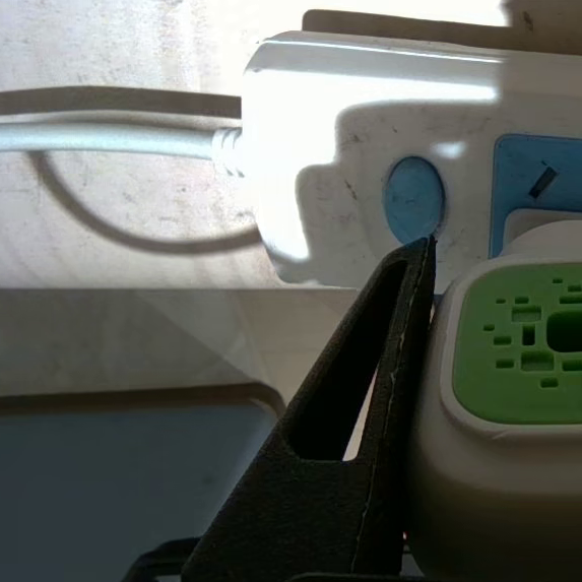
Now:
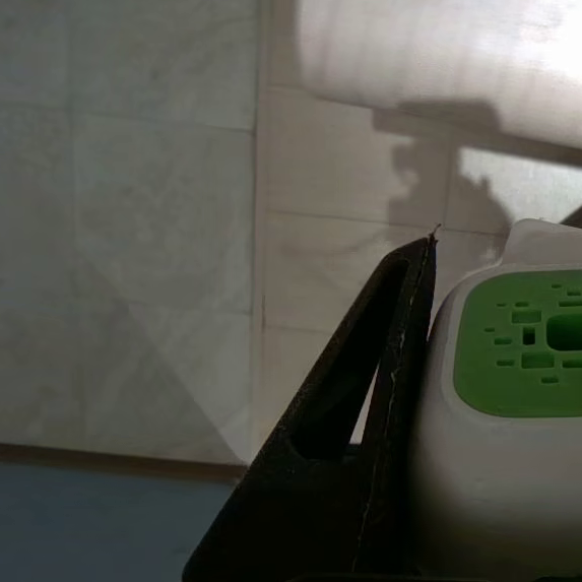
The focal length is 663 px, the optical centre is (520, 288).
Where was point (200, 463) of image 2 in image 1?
[217, 387]
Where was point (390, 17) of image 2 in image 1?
out of view
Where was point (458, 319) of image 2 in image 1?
on the gripper
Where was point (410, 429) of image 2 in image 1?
on the gripper
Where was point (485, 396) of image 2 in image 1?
on the gripper
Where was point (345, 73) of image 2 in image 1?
out of view
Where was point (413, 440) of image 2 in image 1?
on the gripper
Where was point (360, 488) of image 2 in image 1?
on the gripper
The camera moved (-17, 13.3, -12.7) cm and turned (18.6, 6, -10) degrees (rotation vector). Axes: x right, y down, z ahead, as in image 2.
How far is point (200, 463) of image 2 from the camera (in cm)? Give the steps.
Same point in image 1: (217, 387)
Lens distortion: small
With the camera's turn undone = (217, 387) rotated by (-18.6, -6, 10) degrees = (57, 567)
Disparity in x = 57 - 200 = -143 px
Pixels from centre = 57 - 520 = -463 px
Depth = (focal length · move right - pixels from centre · move ahead) / disparity = (663 · (-17) - (-463) · (-12.7)) / (-143) = (-11271 - 5880.1) / (-143) = -17151.1 / (-143) = 119.9 cm
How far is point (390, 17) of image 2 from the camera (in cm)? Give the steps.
Same point in image 1: out of view, so can't triangulate
Estimated depth ≈ 31.4 cm
